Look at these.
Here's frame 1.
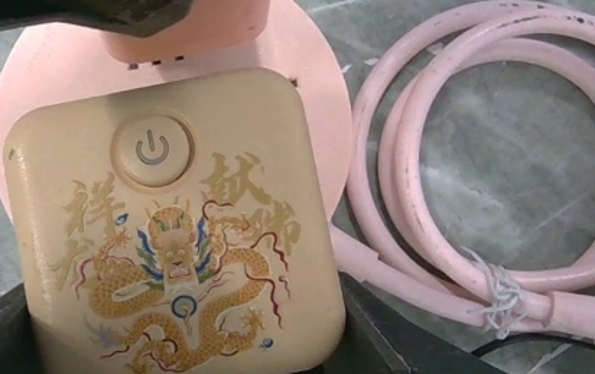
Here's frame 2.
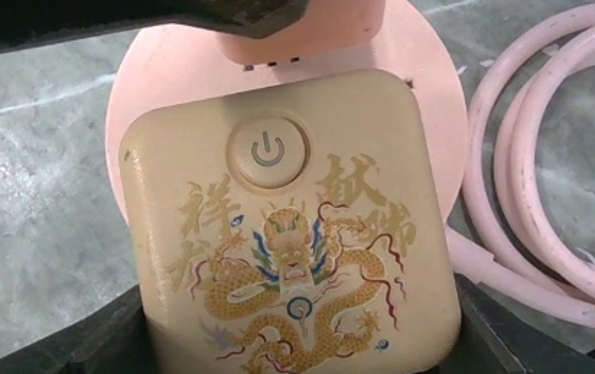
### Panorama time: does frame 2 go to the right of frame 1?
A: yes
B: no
B

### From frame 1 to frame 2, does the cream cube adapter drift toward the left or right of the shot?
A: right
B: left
A

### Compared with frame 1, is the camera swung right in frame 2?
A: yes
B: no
B

